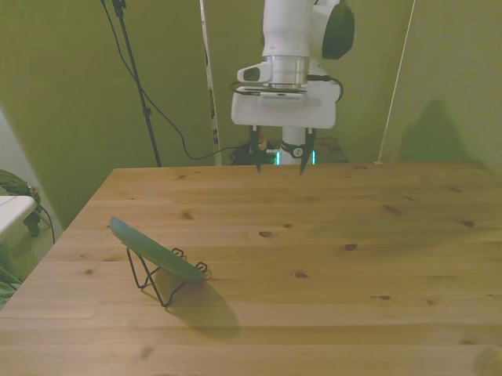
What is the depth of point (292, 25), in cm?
50.5
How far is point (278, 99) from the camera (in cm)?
57.4
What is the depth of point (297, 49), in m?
0.521
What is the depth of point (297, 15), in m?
0.501
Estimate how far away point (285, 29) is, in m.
0.509
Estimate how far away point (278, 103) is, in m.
0.575
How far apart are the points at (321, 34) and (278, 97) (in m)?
0.145
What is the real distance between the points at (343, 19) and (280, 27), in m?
0.140
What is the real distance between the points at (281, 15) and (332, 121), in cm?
20.2
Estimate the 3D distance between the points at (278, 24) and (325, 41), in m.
0.121
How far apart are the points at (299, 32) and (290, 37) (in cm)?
1.7
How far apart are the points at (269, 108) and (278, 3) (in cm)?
17.2
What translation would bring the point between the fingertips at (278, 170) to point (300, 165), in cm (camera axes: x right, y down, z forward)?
4.2, -0.8, -2.3
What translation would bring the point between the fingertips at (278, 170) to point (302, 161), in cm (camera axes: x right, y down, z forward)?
4.6, -1.6, -2.6
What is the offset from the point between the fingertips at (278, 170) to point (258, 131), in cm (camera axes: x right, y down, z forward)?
-4.2, -7.5, -3.1
